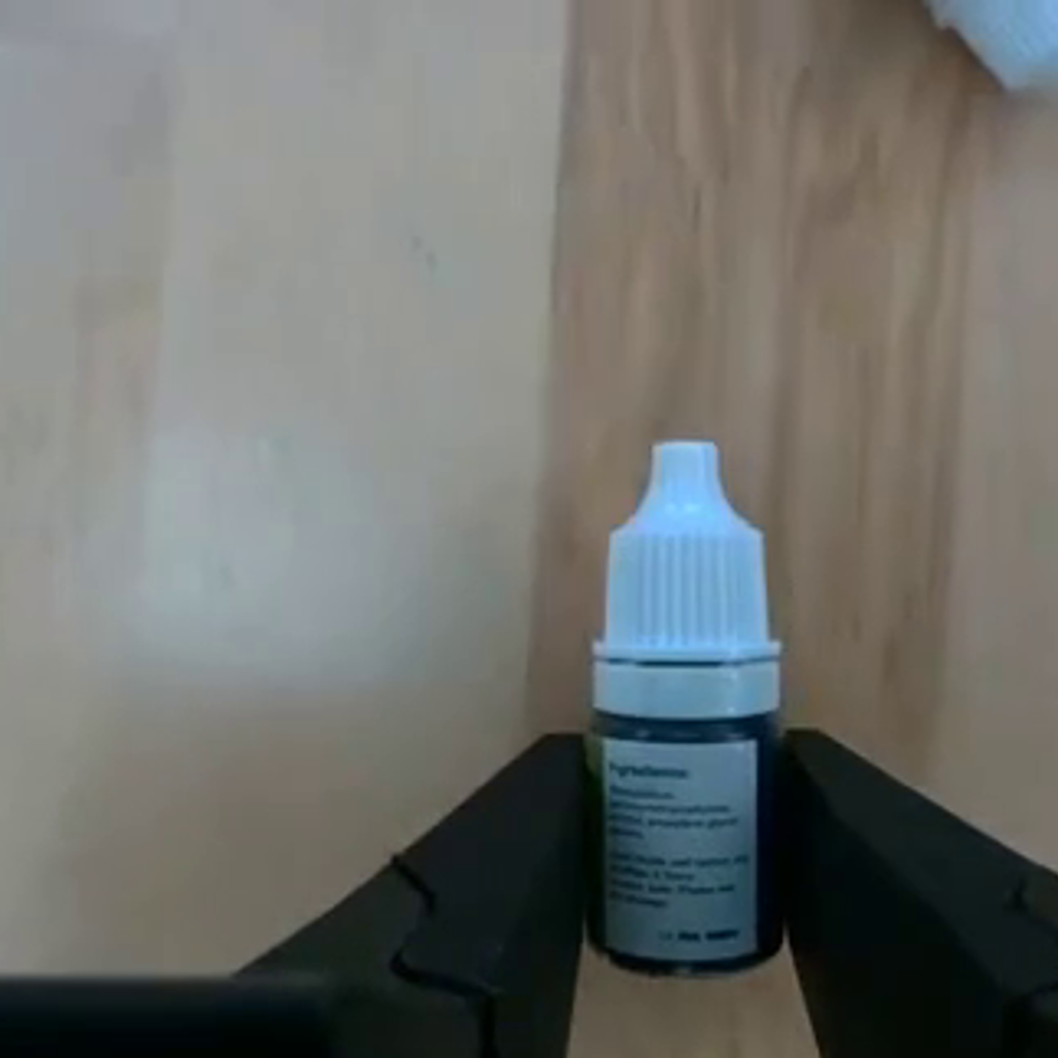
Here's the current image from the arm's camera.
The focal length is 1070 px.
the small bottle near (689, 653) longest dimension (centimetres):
4.7
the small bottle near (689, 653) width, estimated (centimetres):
1.6
